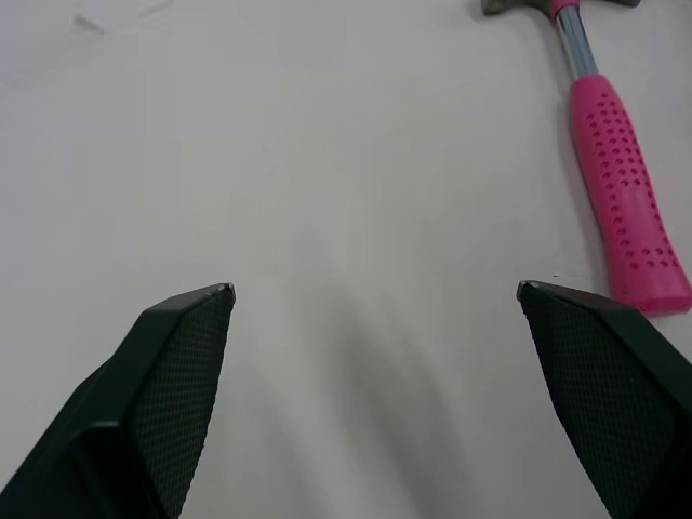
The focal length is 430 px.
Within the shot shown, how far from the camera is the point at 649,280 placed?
0.15m

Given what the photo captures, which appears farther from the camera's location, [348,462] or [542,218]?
[542,218]

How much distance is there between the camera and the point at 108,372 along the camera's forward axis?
0.06 metres

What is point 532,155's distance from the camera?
18.9cm

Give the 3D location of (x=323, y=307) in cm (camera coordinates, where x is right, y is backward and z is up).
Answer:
(-0.7, -16.6, -1.6)

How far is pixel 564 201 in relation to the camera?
0.580 feet

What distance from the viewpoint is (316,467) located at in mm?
144

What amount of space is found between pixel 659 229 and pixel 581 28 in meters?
0.11

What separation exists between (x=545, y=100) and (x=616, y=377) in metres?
0.17

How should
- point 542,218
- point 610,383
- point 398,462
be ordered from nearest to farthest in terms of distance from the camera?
point 610,383 → point 398,462 → point 542,218

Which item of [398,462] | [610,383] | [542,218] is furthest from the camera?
[542,218]

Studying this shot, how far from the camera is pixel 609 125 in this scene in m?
0.17

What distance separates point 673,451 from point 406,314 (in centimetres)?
10.8

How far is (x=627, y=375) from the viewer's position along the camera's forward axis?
6.3 centimetres

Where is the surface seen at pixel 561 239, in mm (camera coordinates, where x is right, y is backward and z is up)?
(89, -171, 11)

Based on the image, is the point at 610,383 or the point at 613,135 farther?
the point at 613,135

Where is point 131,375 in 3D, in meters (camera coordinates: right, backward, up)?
(-0.030, -0.060, -0.015)

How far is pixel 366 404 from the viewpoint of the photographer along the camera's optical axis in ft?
0.50

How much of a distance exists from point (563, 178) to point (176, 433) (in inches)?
7.00

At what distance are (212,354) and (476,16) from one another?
232mm

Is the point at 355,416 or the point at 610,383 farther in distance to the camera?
the point at 355,416

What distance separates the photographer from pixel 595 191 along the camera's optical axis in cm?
16.9
